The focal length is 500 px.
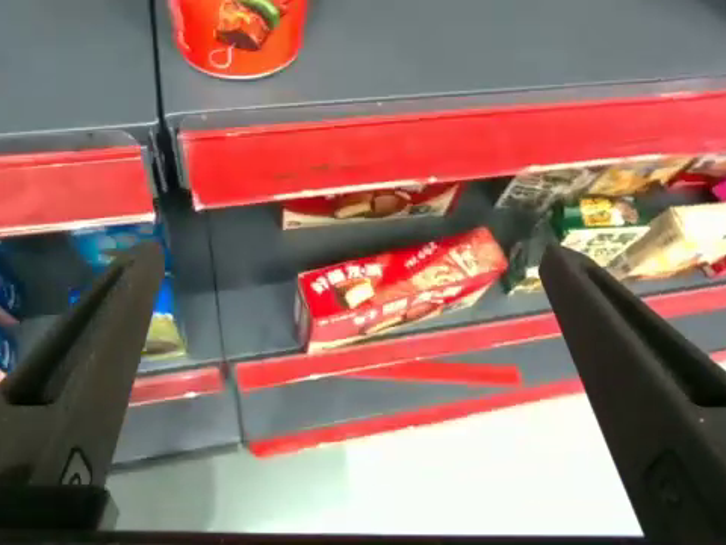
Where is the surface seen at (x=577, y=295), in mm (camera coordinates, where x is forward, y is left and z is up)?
(112, -46, -5)

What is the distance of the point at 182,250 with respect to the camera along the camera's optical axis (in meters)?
0.638

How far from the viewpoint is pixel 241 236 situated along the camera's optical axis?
2.166 feet

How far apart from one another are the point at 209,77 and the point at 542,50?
19.5cm

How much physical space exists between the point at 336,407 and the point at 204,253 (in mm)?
421

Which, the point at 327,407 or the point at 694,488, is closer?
the point at 694,488

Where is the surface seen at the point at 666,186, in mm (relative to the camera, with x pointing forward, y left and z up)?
(723, -421, 119)

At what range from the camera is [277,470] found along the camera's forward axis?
1.046 m

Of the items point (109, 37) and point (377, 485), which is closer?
point (109, 37)

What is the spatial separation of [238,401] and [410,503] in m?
0.470

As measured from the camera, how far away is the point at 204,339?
0.594 meters

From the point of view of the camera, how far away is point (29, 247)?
0.589 metres

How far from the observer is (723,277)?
743 mm

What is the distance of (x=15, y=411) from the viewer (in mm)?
70

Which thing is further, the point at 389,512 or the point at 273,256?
the point at 389,512

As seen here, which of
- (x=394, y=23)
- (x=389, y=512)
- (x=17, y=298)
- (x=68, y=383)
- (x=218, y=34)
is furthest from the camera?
(x=389, y=512)

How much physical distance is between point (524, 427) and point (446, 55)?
3.535 feet

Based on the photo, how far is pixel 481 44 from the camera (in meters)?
0.295

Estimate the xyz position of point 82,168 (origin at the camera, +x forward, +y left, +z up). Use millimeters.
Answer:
(224, 134, 50)

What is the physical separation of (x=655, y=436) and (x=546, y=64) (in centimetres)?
26.5

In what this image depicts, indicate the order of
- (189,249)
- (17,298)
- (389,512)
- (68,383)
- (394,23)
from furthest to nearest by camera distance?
(389,512)
(189,249)
(17,298)
(394,23)
(68,383)

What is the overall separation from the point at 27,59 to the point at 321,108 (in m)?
0.149

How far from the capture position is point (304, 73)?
26.4cm
